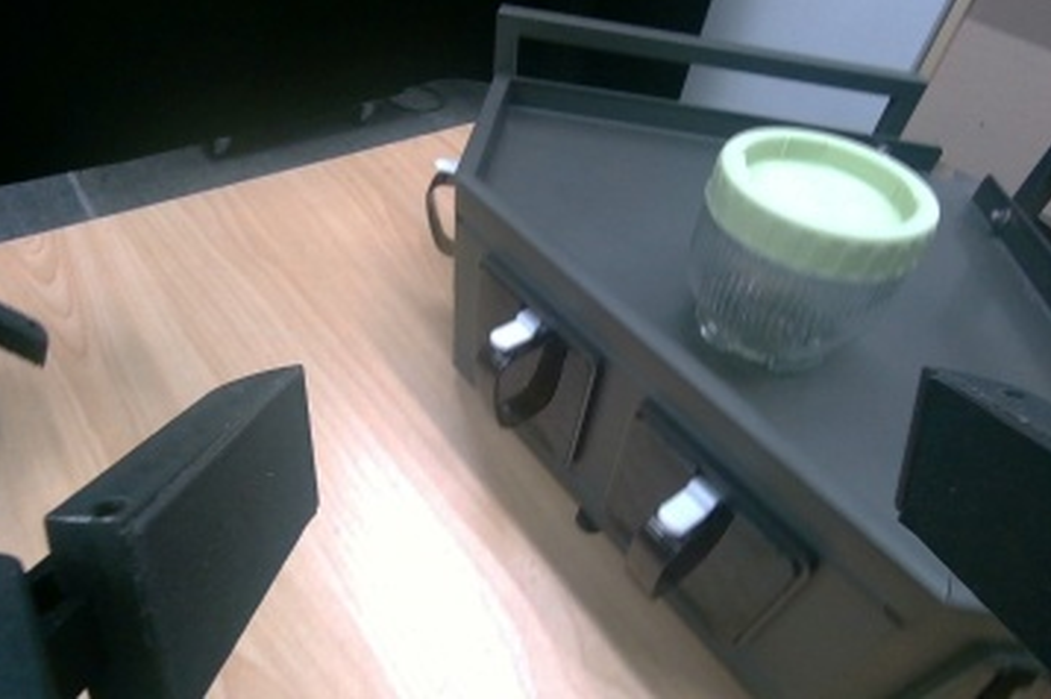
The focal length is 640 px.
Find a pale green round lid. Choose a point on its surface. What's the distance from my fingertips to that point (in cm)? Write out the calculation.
Where the fingertips would meet: at (598, 383), depth ≈ 11.2 cm
Pale green round lid: at (805, 174), depth ≈ 24.9 cm
Ahead = object depth − fingertip depth = 24.9 − 11.2 = 13.7 cm
Right of the fingertips ≈ 9.2 cm
Down from the fingertips ≈ -7.3 cm
Total distance = √(ahead² + right² + down²) = √(13.7² + 9.2² + (-7.3)²) = 18.0 cm
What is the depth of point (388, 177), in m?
0.550
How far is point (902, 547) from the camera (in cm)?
18.7
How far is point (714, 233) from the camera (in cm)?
23.4
